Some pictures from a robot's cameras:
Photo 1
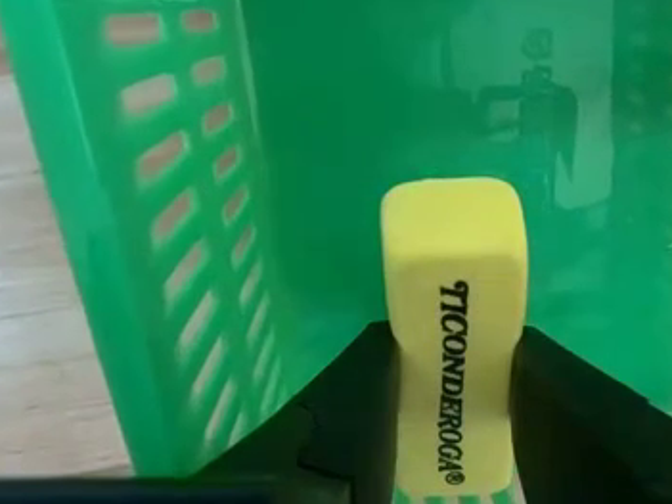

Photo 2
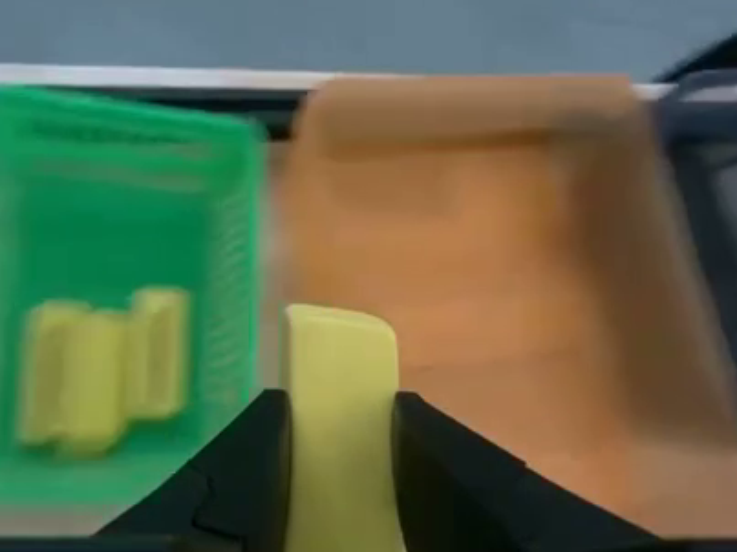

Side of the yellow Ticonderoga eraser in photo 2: left.
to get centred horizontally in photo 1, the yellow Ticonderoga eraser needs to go left.
